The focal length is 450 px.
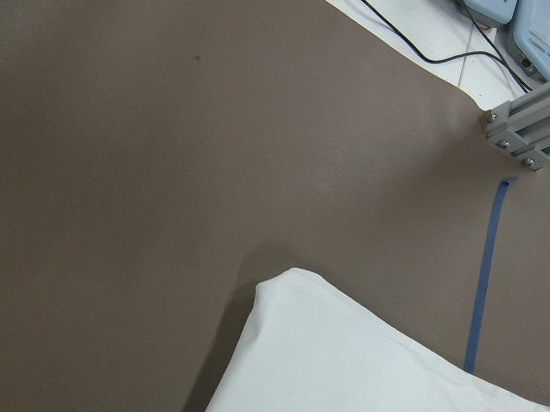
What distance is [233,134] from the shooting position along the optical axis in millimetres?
304

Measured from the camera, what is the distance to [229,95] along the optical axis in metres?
0.312

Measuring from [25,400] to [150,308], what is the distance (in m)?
0.072

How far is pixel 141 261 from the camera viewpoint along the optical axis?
10.16 inches

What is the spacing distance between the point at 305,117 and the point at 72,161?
6.36 inches

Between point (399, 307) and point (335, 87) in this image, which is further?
point (335, 87)

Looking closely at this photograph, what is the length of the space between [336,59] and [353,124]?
0.056 meters

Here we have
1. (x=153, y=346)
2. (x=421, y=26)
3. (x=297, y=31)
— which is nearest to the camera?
(x=153, y=346)

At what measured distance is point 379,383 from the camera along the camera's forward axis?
29.7 cm

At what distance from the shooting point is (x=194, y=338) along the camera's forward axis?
257mm

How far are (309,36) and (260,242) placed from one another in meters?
0.173

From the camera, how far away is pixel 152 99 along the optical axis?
288mm

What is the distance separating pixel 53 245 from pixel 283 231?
0.447ft

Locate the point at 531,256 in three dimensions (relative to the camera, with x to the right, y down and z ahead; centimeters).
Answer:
(22.4, 4.5, 38.9)

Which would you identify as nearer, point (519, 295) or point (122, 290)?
point (122, 290)

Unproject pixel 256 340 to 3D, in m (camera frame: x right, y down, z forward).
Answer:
(-0.011, 0.081, 0.271)

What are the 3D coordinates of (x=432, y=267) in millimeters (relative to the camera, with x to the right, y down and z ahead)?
(120, 47, 342)

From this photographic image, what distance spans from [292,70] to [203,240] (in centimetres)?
15.0

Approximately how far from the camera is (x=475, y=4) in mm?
592

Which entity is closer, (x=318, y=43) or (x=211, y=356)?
(x=211, y=356)

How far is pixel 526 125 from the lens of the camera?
0.370 m

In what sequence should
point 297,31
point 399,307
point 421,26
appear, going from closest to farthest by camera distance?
point 399,307
point 297,31
point 421,26

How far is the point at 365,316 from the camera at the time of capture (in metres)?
0.306
